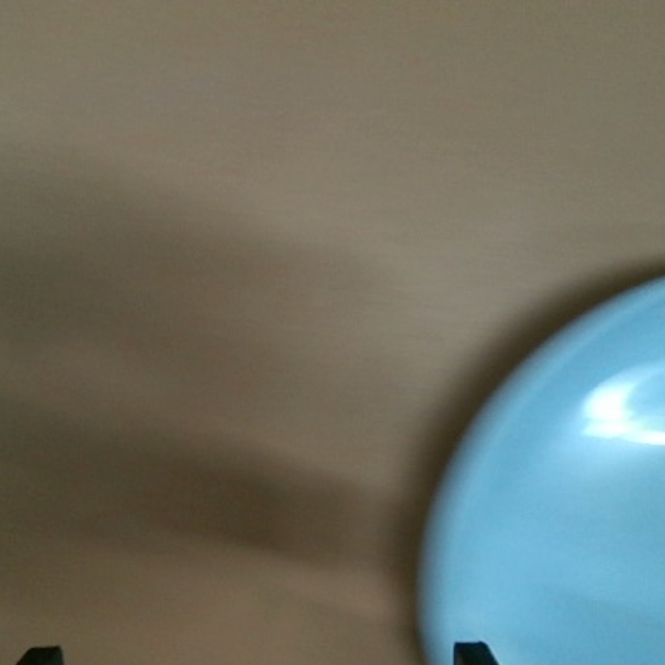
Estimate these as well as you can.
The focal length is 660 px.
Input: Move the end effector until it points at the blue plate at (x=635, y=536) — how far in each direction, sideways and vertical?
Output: Right by 12.3 cm, up by 1.1 cm.
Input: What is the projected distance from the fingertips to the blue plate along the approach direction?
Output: Approximately 5.8 cm.
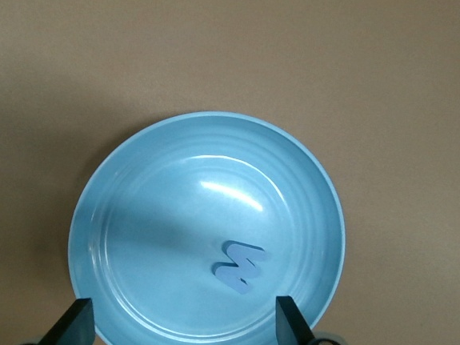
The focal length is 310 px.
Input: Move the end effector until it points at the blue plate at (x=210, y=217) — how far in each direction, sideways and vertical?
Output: Right by 1.5 cm, up by 3.0 cm.
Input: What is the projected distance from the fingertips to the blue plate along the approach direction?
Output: Approximately 7.3 cm.
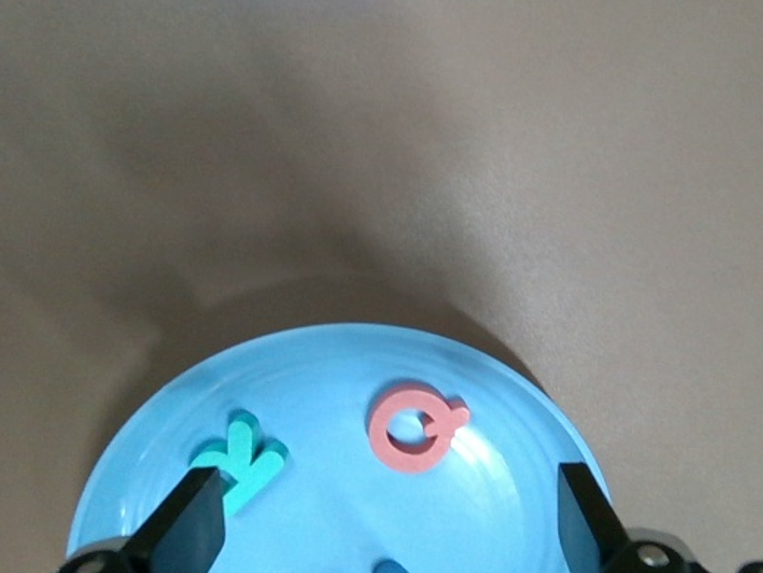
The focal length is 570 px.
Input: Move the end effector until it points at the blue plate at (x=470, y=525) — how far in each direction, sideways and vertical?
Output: Right by 2.8 cm, down by 5.0 cm.
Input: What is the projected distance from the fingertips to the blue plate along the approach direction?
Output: Approximately 5.5 cm.
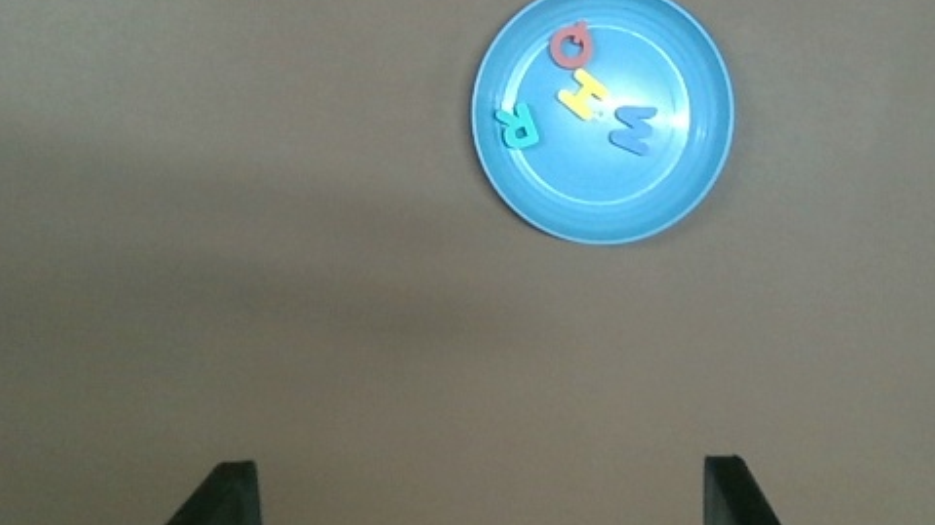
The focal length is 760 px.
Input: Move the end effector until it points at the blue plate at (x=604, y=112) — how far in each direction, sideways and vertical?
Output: Right by 6.9 cm, up by 7.2 cm.
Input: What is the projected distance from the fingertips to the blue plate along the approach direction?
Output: Approximately 43.1 cm.
